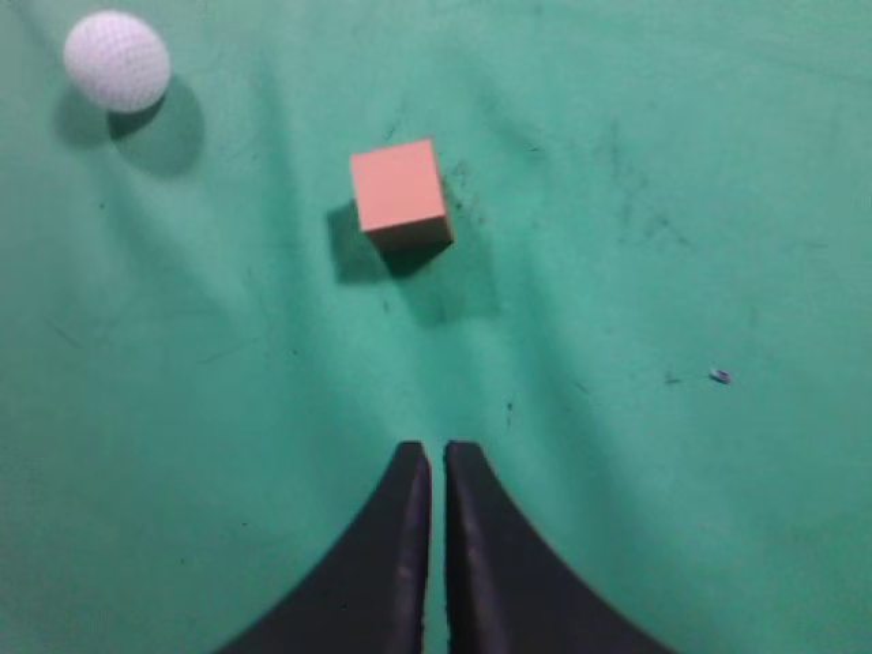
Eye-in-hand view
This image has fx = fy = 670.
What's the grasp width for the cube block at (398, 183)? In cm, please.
Roughly 3.1 cm.
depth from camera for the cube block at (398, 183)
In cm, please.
Roughly 24.3 cm.
